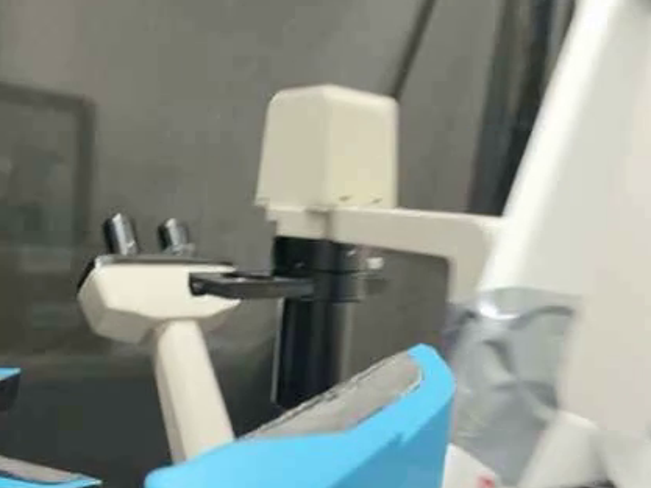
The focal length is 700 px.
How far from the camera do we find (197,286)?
1.258 feet

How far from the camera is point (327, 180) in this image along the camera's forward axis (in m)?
0.392

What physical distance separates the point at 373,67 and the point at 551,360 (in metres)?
0.643

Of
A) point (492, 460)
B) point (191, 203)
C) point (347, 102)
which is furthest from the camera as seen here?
point (191, 203)

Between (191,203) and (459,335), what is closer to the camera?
(459,335)

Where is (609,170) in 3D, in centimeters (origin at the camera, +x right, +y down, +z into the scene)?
(12.7, -3.3, 31.7)

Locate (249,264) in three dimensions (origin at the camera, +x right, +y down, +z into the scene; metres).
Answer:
(-0.090, 0.024, 0.824)

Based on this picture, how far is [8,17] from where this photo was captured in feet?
2.089

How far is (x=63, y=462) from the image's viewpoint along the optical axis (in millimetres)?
732

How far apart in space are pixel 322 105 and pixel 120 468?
0.545 m

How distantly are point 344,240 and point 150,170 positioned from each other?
0.399m

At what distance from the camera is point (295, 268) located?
41.9 centimetres

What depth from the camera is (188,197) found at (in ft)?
2.507

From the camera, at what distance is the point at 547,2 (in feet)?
3.299

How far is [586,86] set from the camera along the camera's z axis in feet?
0.989

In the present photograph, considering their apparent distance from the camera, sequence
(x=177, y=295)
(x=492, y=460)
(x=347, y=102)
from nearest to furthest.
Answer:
(x=492, y=460) → (x=347, y=102) → (x=177, y=295)

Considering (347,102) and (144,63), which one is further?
(144,63)

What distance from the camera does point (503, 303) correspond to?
290mm

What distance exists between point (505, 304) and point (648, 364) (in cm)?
73.4

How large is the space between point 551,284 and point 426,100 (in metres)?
0.679

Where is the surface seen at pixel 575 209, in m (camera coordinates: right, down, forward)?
(0.108, -0.015, 0.305)

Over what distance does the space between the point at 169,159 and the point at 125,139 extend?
5.1 cm

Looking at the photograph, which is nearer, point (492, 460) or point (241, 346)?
point (492, 460)
